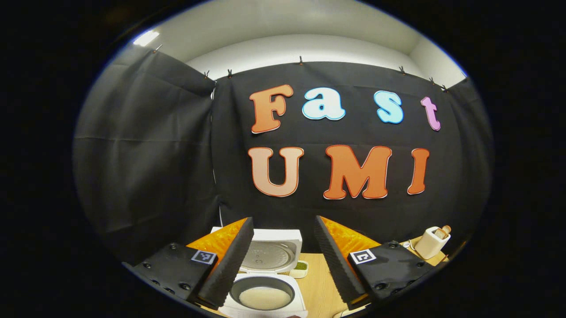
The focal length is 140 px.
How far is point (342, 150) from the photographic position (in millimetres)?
663

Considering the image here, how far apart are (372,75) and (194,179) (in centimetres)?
135.1

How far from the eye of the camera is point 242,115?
85.5 centimetres

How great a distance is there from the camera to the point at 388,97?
58.8 cm

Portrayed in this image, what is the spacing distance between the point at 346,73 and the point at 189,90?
3.363ft

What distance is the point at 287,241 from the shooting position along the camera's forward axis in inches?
11.26

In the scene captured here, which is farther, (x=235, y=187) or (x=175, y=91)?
(x=235, y=187)

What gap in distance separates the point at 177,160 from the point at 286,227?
2.541 feet

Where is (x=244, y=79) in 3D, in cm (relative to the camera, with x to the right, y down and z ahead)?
(-28.6, -68.3, 86.7)

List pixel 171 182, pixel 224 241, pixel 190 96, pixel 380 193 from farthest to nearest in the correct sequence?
1. pixel 190 96
2. pixel 380 193
3. pixel 171 182
4. pixel 224 241

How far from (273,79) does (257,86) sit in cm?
12.5

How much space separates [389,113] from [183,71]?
1290mm

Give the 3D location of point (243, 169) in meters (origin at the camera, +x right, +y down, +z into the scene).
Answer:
(-0.246, 0.064, 0.861)

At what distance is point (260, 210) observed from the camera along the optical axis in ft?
2.75

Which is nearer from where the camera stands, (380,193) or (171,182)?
(171,182)

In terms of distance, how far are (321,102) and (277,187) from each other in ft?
1.98

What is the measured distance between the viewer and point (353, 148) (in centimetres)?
65.2

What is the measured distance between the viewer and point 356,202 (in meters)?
0.65

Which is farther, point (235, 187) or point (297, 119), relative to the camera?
point (235, 187)

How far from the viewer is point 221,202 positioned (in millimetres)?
925

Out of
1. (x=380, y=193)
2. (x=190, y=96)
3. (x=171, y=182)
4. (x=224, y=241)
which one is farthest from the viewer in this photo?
(x=190, y=96)

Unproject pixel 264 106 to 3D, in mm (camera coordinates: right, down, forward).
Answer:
(-114, -379, 809)

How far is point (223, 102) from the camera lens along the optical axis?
90.5cm
